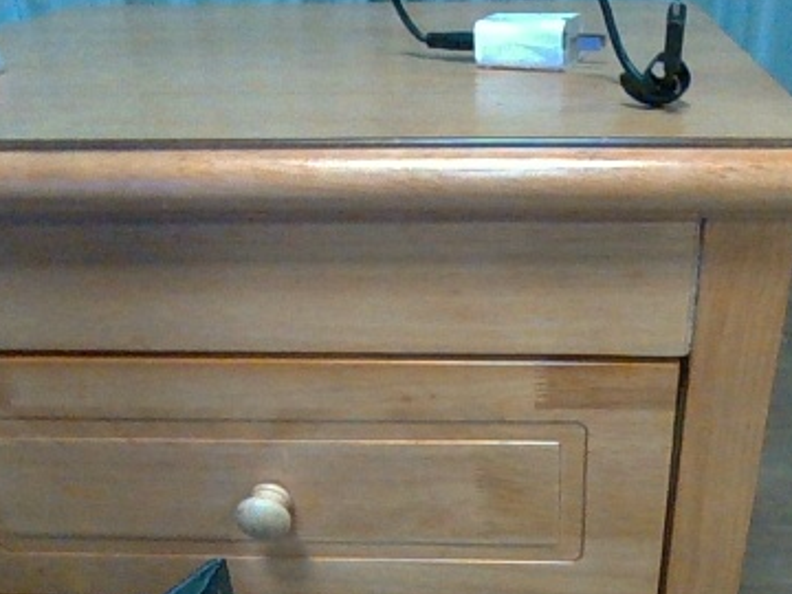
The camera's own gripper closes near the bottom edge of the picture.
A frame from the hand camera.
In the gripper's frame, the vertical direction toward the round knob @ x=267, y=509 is down.
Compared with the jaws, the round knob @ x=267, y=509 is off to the left.
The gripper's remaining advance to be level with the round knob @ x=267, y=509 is 24.7 centimeters.
